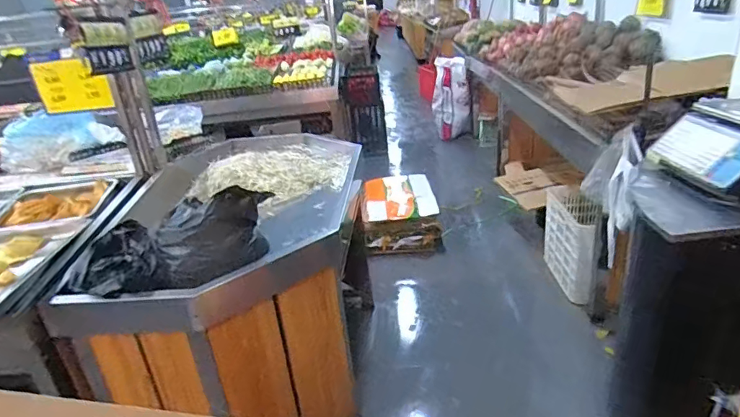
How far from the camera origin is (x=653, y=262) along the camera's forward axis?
1.418 meters

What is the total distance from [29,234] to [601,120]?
7.249 ft

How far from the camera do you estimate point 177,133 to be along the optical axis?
2.313m

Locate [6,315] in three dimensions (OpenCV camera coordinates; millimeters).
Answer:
(-887, 261, 1188)

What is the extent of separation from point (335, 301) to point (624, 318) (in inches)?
37.10

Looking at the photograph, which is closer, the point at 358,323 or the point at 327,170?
the point at 327,170

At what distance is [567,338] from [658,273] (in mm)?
1189

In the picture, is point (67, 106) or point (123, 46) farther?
point (67, 106)

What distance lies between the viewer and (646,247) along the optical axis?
1.421 meters

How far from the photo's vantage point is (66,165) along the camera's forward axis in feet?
6.811

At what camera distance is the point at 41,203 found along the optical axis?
1.714m

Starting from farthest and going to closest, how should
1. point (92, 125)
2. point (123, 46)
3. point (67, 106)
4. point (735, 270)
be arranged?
point (92, 125) > point (67, 106) > point (123, 46) > point (735, 270)

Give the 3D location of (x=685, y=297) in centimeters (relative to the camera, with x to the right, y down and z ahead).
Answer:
(88.8, 25.1, 137.2)

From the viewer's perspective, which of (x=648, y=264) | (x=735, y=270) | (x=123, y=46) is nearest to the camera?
(x=735, y=270)

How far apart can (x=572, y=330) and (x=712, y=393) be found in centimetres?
118.6

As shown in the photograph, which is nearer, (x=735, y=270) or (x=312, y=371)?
(x=735, y=270)

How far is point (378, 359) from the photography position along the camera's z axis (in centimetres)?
233.8

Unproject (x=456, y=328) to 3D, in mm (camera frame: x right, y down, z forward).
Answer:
(485, 670, 2719)

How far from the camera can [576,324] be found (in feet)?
8.321

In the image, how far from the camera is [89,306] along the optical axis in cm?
123.4

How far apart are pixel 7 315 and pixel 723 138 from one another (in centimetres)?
188.2

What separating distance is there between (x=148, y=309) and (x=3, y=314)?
0.336 metres

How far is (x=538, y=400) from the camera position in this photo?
193.5cm
